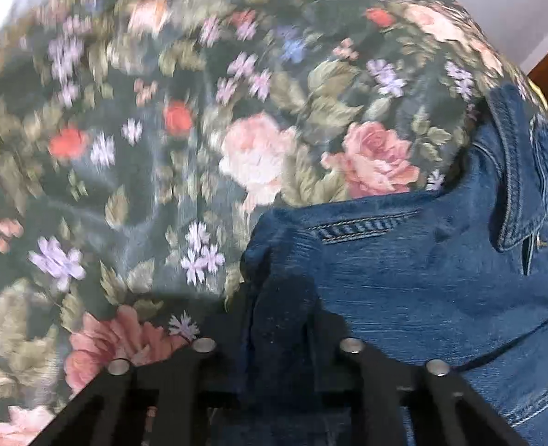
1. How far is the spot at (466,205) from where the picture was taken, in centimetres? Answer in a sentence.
From where the picture was taken, the spot at (466,205) is about 13.0 cm away.
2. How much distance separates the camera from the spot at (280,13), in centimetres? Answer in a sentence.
The spot at (280,13) is at a depth of 14.6 cm.
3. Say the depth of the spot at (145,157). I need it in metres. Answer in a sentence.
Looking through the camera, the spot at (145,157) is about 0.134 m away.
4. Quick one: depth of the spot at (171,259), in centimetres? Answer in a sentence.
The depth of the spot at (171,259) is 13.0 cm.
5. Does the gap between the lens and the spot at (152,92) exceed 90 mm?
yes
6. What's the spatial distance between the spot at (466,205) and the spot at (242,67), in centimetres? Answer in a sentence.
Measured point to point, the spot at (466,205) and the spot at (242,67) are 14.9 cm apart.
